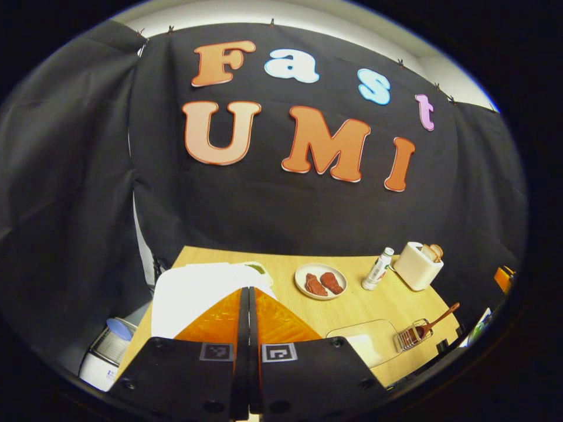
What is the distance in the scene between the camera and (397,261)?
2.482 feet

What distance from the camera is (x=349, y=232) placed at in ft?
2.79

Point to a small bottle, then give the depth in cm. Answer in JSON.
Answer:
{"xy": [377, 268], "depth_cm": 59.6}

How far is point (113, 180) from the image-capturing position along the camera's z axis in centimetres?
52.1

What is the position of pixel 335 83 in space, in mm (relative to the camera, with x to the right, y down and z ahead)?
(250, -574, 570)

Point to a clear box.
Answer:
(363, 344)

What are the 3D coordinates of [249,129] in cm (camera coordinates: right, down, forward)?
(-10.6, -34.1, 62.6)

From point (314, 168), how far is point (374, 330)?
70.0 centimetres

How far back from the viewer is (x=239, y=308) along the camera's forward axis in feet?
0.37

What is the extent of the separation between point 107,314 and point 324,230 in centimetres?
113.3

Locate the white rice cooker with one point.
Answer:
(190,289)

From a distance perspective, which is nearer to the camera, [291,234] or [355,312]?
[355,312]

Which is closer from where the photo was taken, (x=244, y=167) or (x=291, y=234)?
(x=244, y=167)

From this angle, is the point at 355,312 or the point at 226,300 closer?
the point at 226,300

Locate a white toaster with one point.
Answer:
(416, 264)

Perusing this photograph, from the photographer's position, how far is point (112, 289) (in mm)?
523

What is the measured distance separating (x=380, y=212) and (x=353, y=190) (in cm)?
20.4

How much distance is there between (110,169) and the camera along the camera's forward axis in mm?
490

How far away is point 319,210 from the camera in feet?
2.59

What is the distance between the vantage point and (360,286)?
65.2 cm

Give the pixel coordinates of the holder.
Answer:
[410, 337]

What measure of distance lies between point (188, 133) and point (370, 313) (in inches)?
39.68
